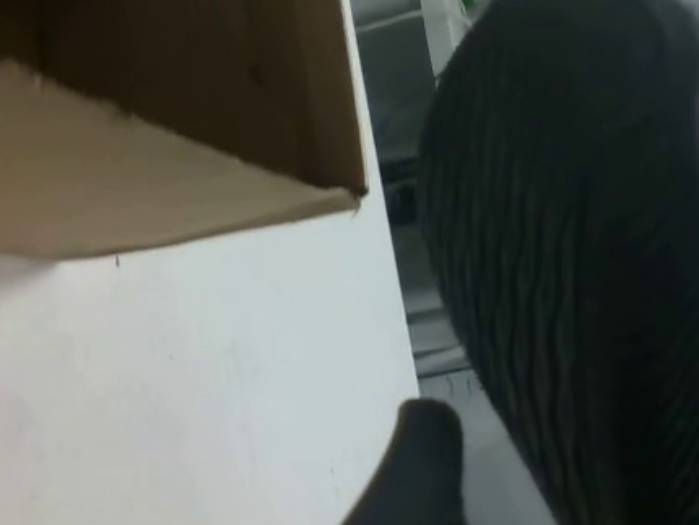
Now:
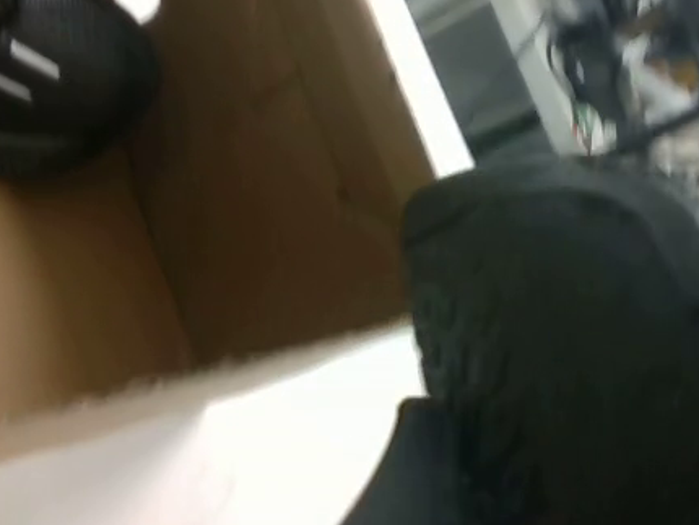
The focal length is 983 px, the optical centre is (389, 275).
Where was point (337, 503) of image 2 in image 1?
[173, 400]
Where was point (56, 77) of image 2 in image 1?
out of view
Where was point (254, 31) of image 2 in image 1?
out of view
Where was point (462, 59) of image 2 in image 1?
[383, 71]
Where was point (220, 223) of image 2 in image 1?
[121, 73]
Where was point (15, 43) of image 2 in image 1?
out of view
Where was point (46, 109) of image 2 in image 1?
out of view
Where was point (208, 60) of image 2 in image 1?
out of view
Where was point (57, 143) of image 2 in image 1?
out of view
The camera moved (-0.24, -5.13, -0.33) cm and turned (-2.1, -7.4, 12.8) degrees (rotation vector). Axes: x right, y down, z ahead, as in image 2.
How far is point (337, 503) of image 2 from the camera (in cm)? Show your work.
In image 1: (173, 400)
Lens distortion: small
Without the rotation = (173, 400) rotated by (2.1, 7.4, -12.8) degrees = (331, 392)
Disparity in y = 392 - 503 = -111 px
Pixels from centre = 392 - 275 = 117 px
Depth = (focal length · move down - pixels from centre · move ahead) / disparity = (983 · (-5.13) - 117 · (-0.33)) / (-111) = (-5042.79 - (-38.61)) / (-111) = -5004.18 / (-111) = 45.1 cm
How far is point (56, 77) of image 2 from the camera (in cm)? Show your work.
In image 1: out of view, so can't triangulate
Depth ≈ 31.8 cm
